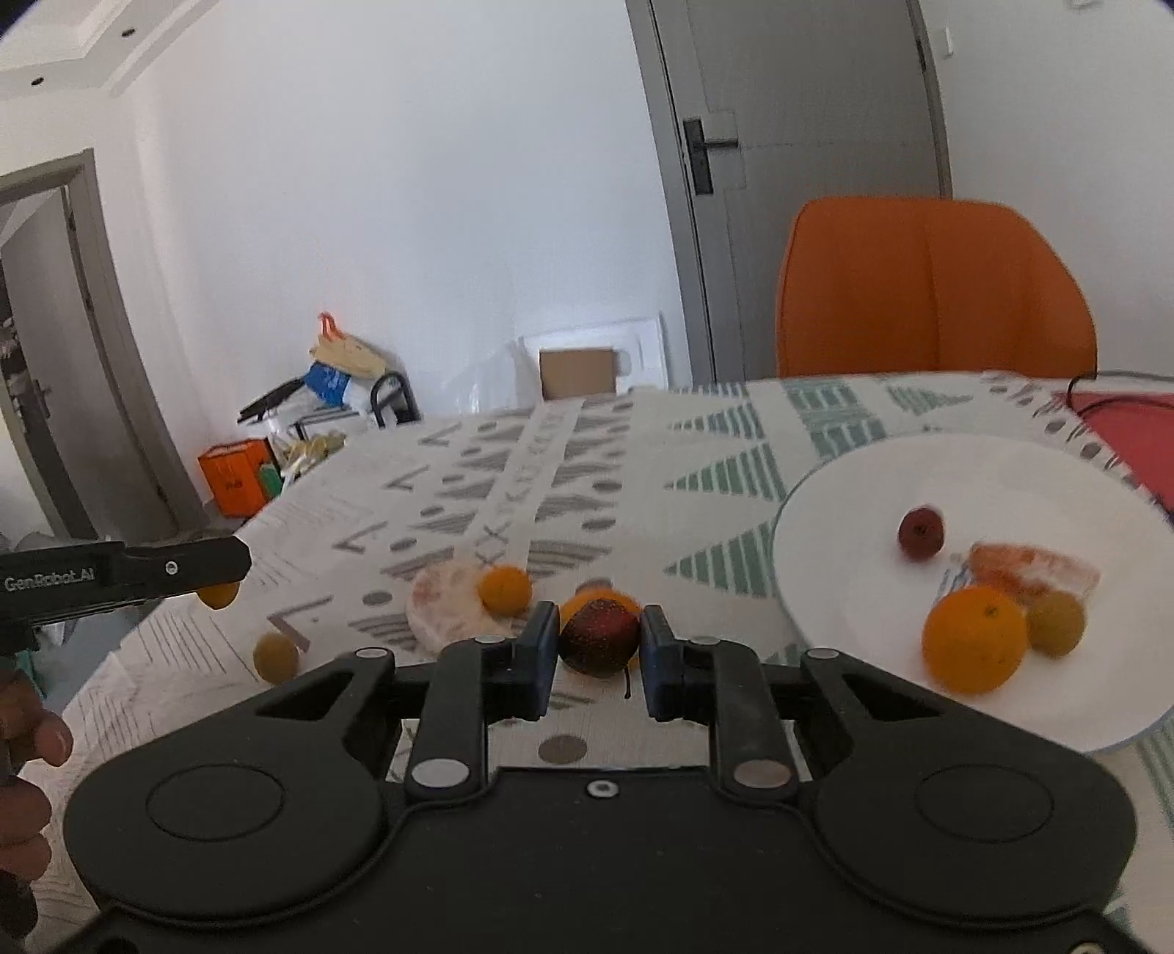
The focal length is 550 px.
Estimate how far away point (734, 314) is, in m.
1.541
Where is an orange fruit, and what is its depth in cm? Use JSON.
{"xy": [976, 634], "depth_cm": 14.8}
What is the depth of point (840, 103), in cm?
116.2
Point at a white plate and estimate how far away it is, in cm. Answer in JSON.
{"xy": [850, 591], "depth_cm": 21.2}
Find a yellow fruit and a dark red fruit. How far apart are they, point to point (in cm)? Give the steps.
Yellow fruit: pixel (503, 591), depth: about 25.7 cm
Dark red fruit: pixel (923, 528), depth: about 22.3 cm
Gap in the image plane: about 19.8 cm
Depth gap = 25.7 - 22.3 = 3.4 cm
Straight-line distance = sqrt(gap in the image plane^2 + depth gap^2) = sqrt(19.8^2 + 3.4^2) = 20.1 cm
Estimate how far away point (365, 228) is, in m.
1.594
